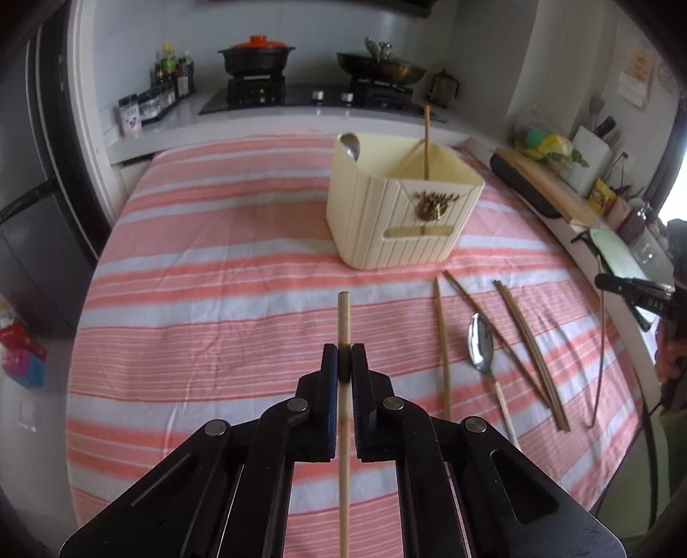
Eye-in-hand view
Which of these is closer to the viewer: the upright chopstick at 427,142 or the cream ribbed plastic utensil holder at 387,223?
That's the cream ribbed plastic utensil holder.
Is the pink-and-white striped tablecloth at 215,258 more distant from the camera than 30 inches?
Nope.
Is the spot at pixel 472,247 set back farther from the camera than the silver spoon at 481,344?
Yep.
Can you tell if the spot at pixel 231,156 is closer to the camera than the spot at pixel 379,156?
Nope.
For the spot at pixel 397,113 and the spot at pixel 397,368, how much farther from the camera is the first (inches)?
Roughly 16.4 inches.
